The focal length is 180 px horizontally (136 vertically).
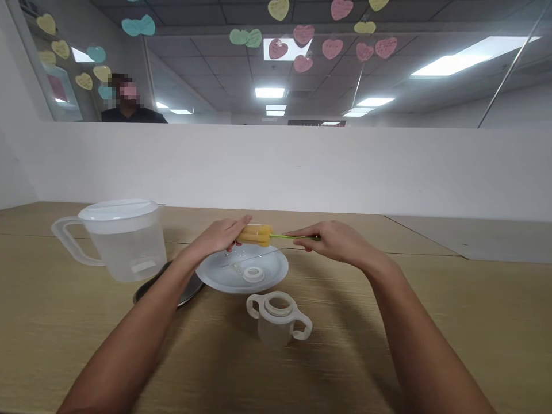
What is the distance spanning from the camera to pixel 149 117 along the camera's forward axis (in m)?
1.29

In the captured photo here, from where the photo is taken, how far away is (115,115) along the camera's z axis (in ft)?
4.00

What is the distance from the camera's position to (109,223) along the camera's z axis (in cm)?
31.2

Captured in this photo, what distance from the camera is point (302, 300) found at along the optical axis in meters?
0.38

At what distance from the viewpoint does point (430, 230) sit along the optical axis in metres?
0.85

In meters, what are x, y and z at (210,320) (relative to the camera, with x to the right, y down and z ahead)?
(-0.115, 0.261, 0.306)

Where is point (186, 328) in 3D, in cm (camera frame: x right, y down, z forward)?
(-14.9, 26.8, 28.9)

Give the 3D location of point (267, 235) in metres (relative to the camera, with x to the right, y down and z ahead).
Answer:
(-0.016, 0.063, 0.306)

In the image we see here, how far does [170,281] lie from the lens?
0.730 feet

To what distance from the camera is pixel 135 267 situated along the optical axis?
401mm

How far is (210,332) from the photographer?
287mm

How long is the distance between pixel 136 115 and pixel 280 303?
1794mm

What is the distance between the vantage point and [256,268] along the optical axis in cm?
42.1

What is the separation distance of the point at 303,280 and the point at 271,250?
111 mm
